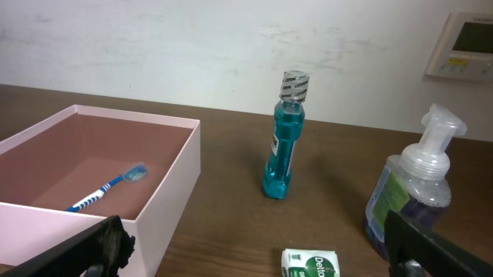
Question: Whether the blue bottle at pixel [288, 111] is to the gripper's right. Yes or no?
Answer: Yes

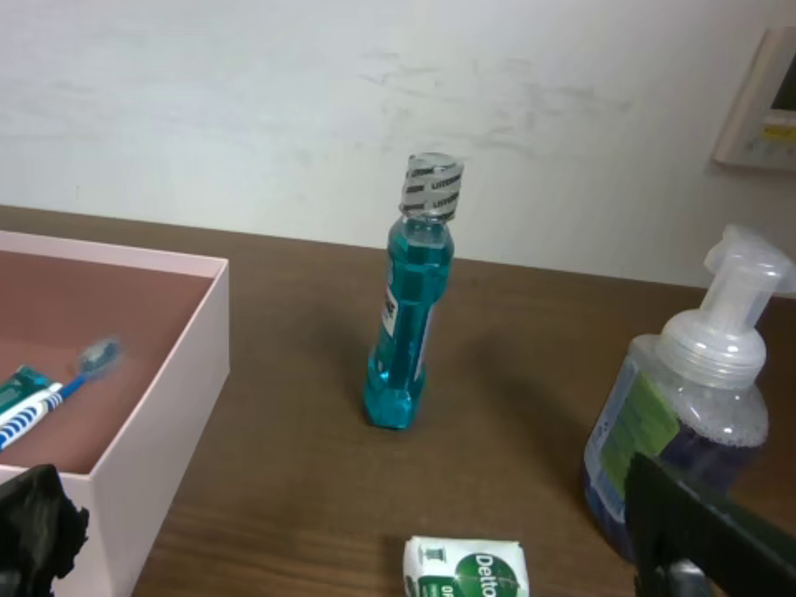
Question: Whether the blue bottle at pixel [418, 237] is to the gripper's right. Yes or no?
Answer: Yes

